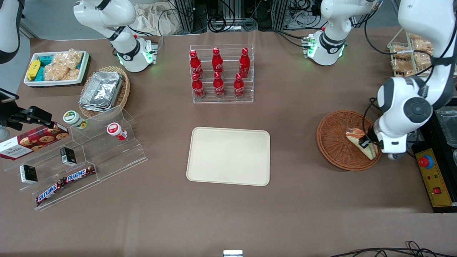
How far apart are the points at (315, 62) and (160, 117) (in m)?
0.87
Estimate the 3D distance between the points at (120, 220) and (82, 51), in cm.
94.9
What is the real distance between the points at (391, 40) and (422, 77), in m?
0.77
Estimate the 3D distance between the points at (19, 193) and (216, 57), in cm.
109.3
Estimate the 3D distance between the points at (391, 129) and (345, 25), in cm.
54.9
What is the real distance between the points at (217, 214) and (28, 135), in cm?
81.9
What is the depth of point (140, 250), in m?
0.95
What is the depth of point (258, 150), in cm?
108.9
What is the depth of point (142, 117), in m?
1.19
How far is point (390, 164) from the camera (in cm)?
104.1
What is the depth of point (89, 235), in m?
0.98
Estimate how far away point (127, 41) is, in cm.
112.4
